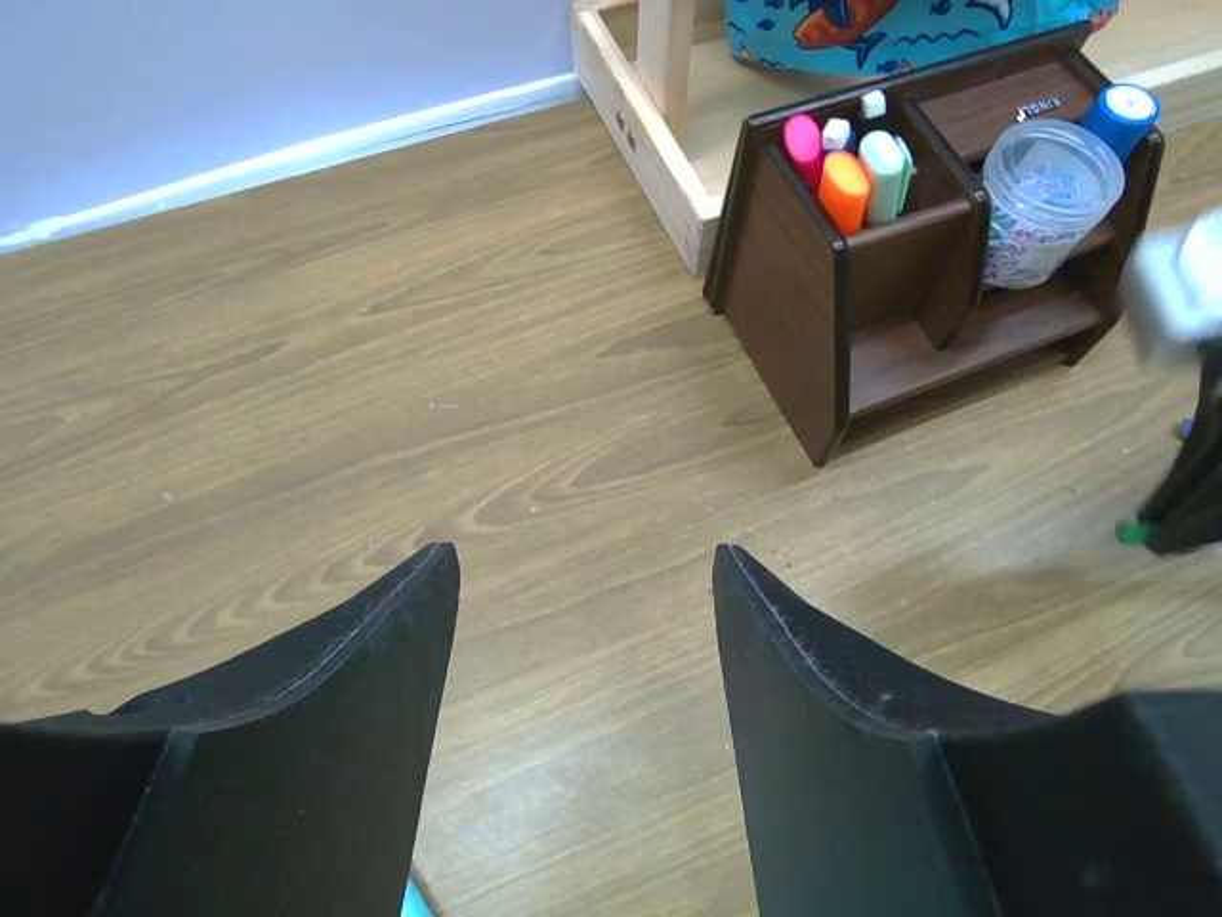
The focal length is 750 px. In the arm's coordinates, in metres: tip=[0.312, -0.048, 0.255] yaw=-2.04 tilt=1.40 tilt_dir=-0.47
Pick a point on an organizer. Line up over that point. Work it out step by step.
Organizer: pixel (867, 319)
Where the gripper would land: (610, 760)
Offset right in the image: about 0.140 m
Offset up in the image: about 0.213 m
Image right, in the arm's axes = (cos(yaw), sin(yaw)) = (cos(-2.04), sin(-2.04)) = (-0.452, -0.892)
Image up, in the arm's axes = (-sin(yaw), cos(yaw)) = (0.892, -0.452)
Move = offset right * image right + offset up * image up = 0.140 * (-0.452, -0.892) + 0.213 * (0.892, -0.452) = (0.127, -0.221) m
New position = tip + move = (0.312, -0.048) + (0.127, -0.221) = (0.439, -0.269) m
Length of the move = sqrt(0.127^2 + (-0.221)^2) = 0.255 m
Lined up before the move (within 0.02 m)? 0.255 >= 0.02, so no
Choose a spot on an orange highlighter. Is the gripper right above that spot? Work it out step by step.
Orange highlighter: pixel (846, 180)
Where the gripper would land: (610, 760)
Offset right in the image: about 0.105 m
Offset up in the image: about 0.209 m
Image right, in the arm's axes = (cos(yaw), sin(yaw)) = (cos(-2.04), sin(-2.04)) = (-0.452, -0.892)
Image up, in the arm's axes = (-sin(yaw), cos(yaw)) = (0.892, -0.452)
Move = offset right * image right + offset up * image up = 0.105 * (-0.452, -0.892) + 0.209 * (0.892, -0.452) = (0.139, -0.188) m
New position = tip + move = (0.312, -0.048) + (0.139, -0.188) = (0.451, -0.236) m
Length of the move = sqrt(0.139^2 + (-0.188)^2) = 0.234 m
Lined up (within 0.02 m)? 0.234 >= 0.02, so no
